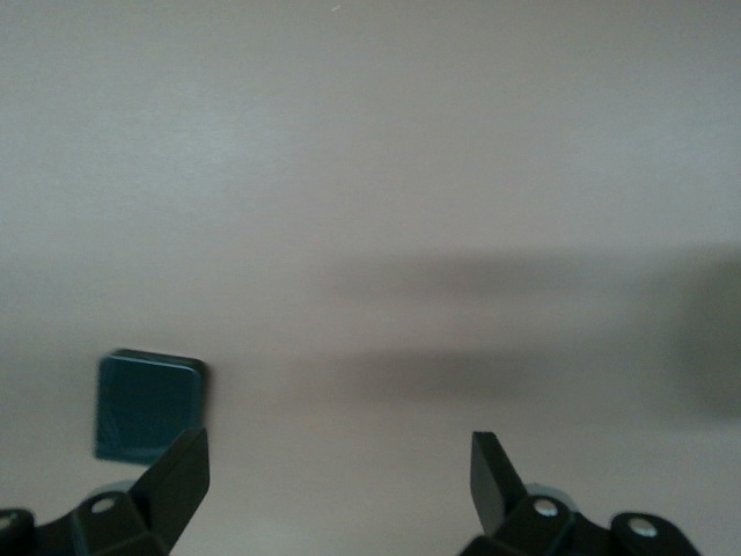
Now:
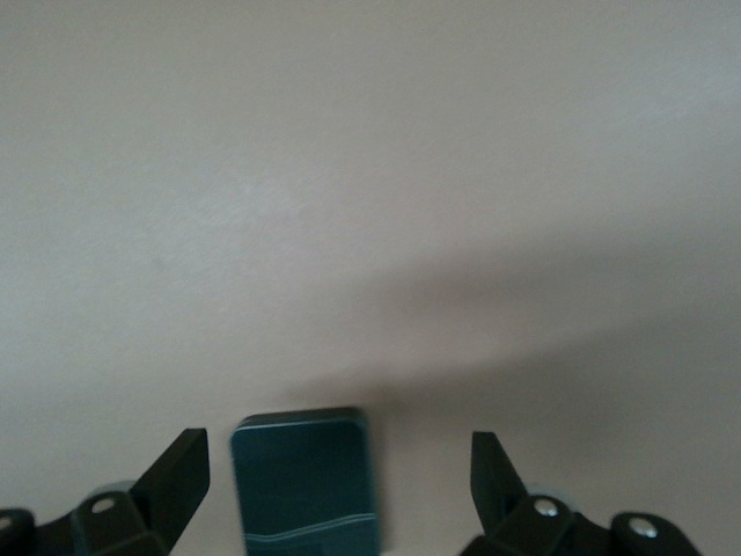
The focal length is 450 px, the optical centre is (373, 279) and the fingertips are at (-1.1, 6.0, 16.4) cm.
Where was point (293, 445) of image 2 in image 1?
[146, 378]
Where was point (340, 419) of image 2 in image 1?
[185, 367]
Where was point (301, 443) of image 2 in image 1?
[152, 378]
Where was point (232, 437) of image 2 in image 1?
[100, 362]
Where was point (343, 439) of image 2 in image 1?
[180, 382]
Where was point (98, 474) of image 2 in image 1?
out of view
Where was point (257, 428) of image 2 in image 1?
[123, 359]
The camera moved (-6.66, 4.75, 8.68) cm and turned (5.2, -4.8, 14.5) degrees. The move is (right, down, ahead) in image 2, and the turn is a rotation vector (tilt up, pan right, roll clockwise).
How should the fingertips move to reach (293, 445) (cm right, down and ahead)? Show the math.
Match in image 1: (146, 378)
Lens distortion: small
Corrected for the turn = (146, 378) rotated by (-5.2, 4.8, -14.5) degrees = (222, 466)
Shift in x = 222 - 293 = -71 px
Pixels from centre = 222 - 373 = -151 px
Depth = (focal length * move right - pixels from centre * move ahead) / shift = (450 * (-6.66) - (-151) * 8.68) / (-71) = (-2997 - (-1310.68)) / (-71) = -1686.32 / (-71) = 23.8 cm
Right of the camera = (x - centre x) * depth / focal length = (293 - 373) * 23.8 / 450 = -4.2 cm
Down from the camera = (y - centre y) * depth / focal length = (445 - 279) * 23.8 / 450 = 8.8 cm
From the fingertips = (right, down, depth) - fingertips = (-4.2, 8.8, 23.8) - (-1.1, 6.0, 16.4) = (-3.1, 2.8, 7.4) cm
Between the fingers? no
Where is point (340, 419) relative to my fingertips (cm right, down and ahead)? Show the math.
Match in image 1: (185, 367)
Lens distortion: small
Corrected for the turn = (185, 367) rotated by (-5.2, 4.8, -14.5) degrees = (256, 447)
Shift in x = 256 - 340 = -84 px
Pixels from centre = 256 - 373 = -117 px
Depth = (focal length * move right - pixels from centre * move ahead) / shift = (450 * (-6.66) - (-117) * 8.68) / (-84) = (-2997 - (-1015.56)) / (-84) = -1981.44 / (-84) = 23.6 cm
Right of the camera = (x - centre x) * depth / focal length = (340 - 373) * 23.6 / 450 = -1.7 cm
Down from the camera = (y - centre y) * depth / focal length = (419 - 279) * 23.6 / 450 = 7.3 cm
From the fingertips = (right, down, depth) - fingertips = (-1.7, 7.3, 23.6) - (-1.1, 6.0, 16.4) = (-0.6, 1.3, 7.2) cm
Between the fingers? no
